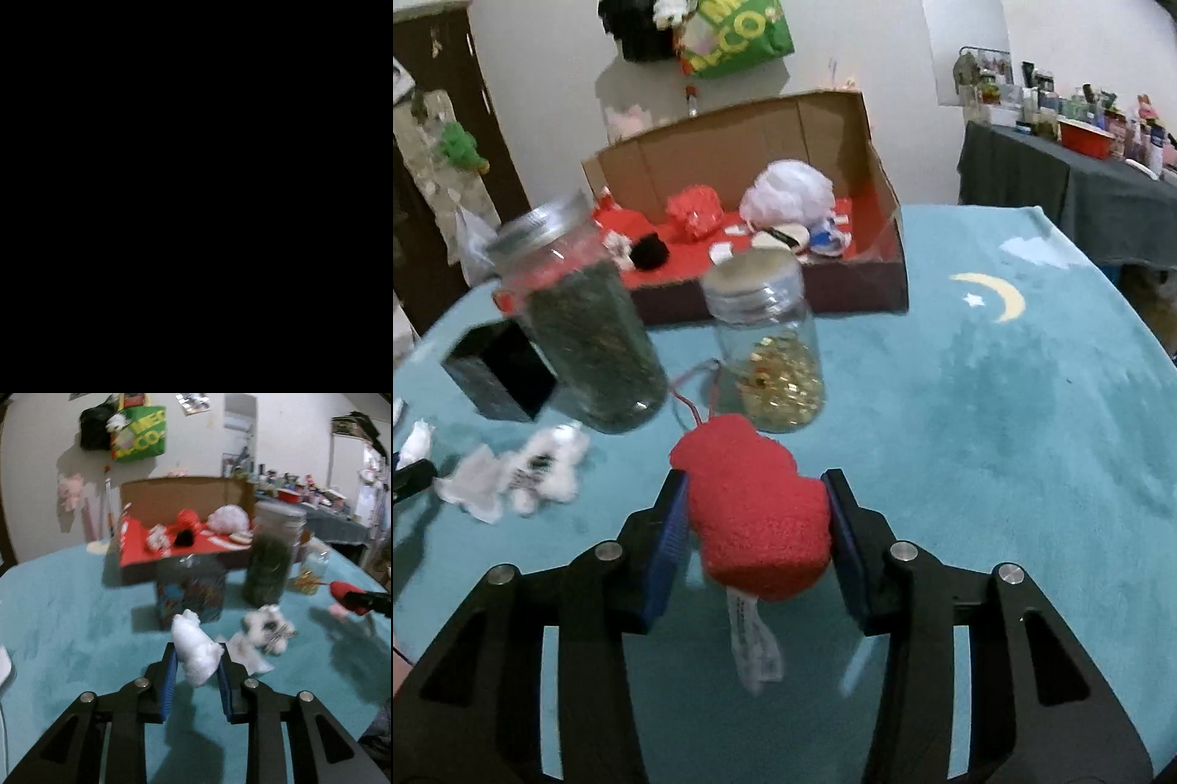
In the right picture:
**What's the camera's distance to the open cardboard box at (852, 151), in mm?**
Roughly 359 millimeters.

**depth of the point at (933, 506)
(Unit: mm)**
Roughly 137 millimeters.

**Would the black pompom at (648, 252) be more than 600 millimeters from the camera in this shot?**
No.

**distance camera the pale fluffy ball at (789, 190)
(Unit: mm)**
Roughly 313 millimeters.

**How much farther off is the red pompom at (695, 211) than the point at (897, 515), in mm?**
Roughly 212 millimeters.

